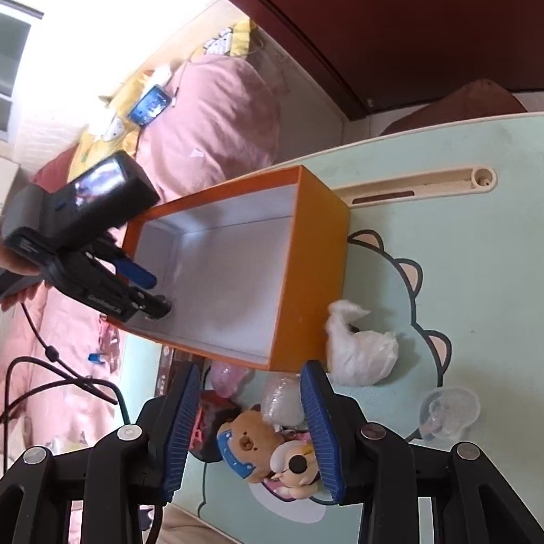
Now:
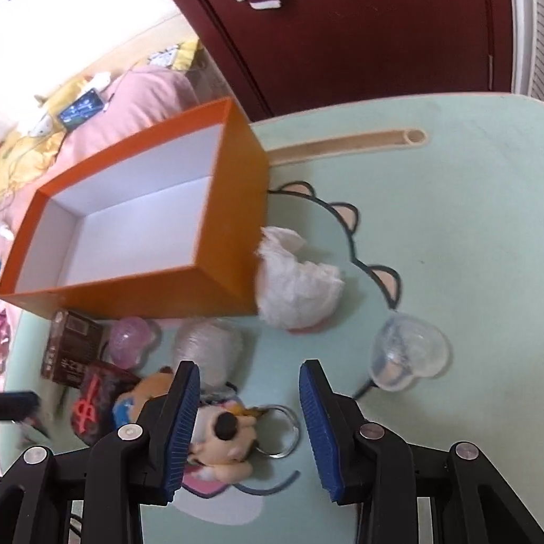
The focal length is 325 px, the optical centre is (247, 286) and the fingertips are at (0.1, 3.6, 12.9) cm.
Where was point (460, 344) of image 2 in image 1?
[492, 411]
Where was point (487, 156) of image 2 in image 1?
out of view
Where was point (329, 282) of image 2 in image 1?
[387, 353]
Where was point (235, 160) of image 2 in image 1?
[308, 226]
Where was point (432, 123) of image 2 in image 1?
[502, 159]
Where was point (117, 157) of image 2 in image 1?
[203, 200]
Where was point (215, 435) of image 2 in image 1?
[289, 468]
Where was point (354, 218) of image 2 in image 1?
[417, 278]
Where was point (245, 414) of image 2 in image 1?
[314, 452]
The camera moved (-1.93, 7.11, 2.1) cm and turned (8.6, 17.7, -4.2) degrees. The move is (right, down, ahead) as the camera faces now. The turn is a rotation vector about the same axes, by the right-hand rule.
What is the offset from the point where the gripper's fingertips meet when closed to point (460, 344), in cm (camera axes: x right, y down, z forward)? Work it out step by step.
Same point in image 1: (492, 411)
Lens distortion: too large to triangulate
Depth by eye ≈ 13.1 cm
Right of the camera ≈ 10.3 cm
Down from the camera ≈ 2.8 cm
Offset = (right, down, depth) − fingertips = (10.3, 2.8, 13.1) − (0.1, 3.6, 12.9) = (10.2, -0.8, 0.2) cm
Would the fingertips close on that exact spot? no
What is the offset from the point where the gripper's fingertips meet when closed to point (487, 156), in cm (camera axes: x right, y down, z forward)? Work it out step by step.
Same point in image 1: out of view, so can't triangulate
Depth by eye ≈ 15.7 cm
Right of the camera ≈ 15.7 cm
Down from the camera ≈ -8.5 cm
Offset = (right, down, depth) − fingertips = (15.7, -8.5, 15.7) − (0.1, 3.6, 12.9) = (15.6, -12.1, 2.8) cm
Would the fingertips close on that exact spot? no
